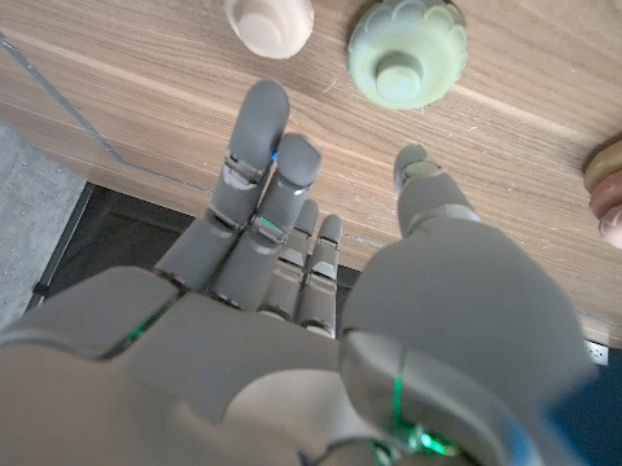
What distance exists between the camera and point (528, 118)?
20.1cm

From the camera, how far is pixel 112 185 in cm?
67.9

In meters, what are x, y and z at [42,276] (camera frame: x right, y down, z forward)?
(-0.663, 0.100, 0.679)

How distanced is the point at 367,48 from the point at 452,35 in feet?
0.136

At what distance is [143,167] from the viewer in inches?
19.75

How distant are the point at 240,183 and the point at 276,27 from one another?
0.105 m

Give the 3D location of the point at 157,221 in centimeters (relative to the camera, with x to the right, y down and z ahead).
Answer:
(-39.9, -2.5, 73.4)

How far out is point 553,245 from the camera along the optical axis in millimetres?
354

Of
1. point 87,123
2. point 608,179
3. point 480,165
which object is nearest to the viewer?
point 608,179

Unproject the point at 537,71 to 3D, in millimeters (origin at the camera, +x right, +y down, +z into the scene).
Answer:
(126, -83, 171)

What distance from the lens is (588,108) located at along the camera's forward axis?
7.21 inches

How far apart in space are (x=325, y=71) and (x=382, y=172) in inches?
5.01

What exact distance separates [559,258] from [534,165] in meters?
0.215

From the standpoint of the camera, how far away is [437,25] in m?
0.146

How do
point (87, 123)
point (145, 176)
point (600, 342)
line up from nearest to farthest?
1. point (87, 123)
2. point (145, 176)
3. point (600, 342)

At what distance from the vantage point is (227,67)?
9.03 inches

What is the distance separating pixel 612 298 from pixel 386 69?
1.782ft

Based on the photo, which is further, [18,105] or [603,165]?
[18,105]

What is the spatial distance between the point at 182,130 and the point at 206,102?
8.0 centimetres

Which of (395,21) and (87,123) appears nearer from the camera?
(395,21)

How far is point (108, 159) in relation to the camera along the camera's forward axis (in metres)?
0.515

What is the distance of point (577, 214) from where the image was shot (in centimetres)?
28.3

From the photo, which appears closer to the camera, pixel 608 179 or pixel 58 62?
pixel 608 179
